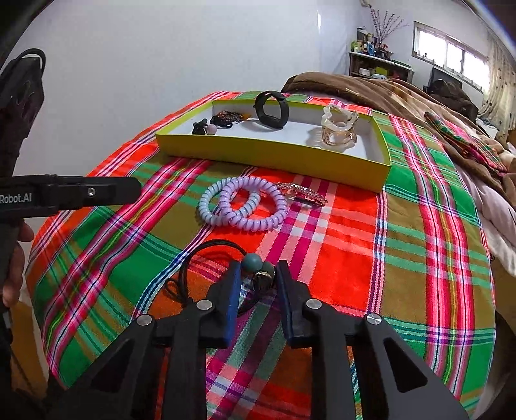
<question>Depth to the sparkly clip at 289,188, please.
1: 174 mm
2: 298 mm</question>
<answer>1</answer>
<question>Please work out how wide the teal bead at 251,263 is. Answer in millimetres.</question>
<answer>13 mm.</answer>
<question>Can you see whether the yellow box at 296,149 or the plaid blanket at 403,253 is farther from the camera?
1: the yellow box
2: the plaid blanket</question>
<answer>1</answer>
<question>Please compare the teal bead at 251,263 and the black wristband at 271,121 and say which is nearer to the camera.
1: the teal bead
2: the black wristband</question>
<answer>1</answer>
